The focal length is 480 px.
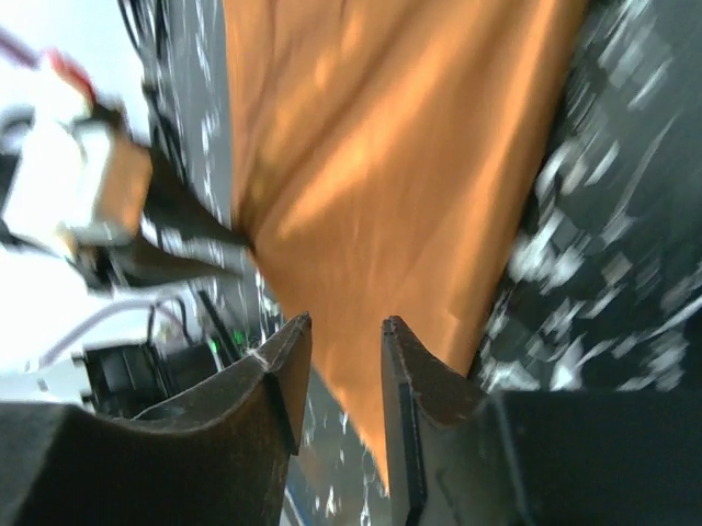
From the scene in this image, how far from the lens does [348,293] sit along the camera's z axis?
0.792 feet

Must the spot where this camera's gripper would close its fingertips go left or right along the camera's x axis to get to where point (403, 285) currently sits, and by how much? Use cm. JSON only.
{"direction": "right", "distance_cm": 2.5}

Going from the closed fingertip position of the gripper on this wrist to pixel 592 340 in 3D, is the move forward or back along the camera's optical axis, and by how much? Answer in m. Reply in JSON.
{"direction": "back", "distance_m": 0.020}

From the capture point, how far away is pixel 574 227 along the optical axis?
0.126m

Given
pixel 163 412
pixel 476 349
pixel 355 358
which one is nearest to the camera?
pixel 163 412

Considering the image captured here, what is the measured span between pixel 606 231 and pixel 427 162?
0.218ft

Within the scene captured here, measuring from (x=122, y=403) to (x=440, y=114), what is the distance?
0.432m

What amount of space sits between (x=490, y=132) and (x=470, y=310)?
6.0 centimetres

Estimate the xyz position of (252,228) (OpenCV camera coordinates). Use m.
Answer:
(-0.071, -0.025, 0.348)

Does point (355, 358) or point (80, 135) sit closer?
point (80, 135)

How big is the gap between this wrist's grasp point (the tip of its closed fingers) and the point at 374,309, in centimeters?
7.7

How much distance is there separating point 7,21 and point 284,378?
0.592 m

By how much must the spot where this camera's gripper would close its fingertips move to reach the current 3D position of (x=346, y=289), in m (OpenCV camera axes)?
(0.000, -0.005, 0.093)

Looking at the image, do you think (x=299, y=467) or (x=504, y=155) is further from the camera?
(x=299, y=467)

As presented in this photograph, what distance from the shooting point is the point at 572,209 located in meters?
0.125

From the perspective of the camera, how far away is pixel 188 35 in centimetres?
38.5

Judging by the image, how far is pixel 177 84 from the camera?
0.451 m

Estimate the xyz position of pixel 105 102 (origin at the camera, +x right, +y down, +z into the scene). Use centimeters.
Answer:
(-10.6, -7.0, 20.9)

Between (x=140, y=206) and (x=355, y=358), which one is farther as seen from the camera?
(x=355, y=358)

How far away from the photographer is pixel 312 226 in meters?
0.254

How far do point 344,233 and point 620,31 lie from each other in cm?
14.4

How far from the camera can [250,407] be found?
0.250 ft

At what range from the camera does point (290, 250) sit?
0.293 m

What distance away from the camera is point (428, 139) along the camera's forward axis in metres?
0.161

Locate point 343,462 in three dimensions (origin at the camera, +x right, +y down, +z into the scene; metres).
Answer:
(-0.005, 0.134, 0.317)

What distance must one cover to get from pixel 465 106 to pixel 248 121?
184 millimetres

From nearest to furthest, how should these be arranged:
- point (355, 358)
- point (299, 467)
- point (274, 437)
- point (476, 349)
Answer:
point (274, 437), point (476, 349), point (355, 358), point (299, 467)
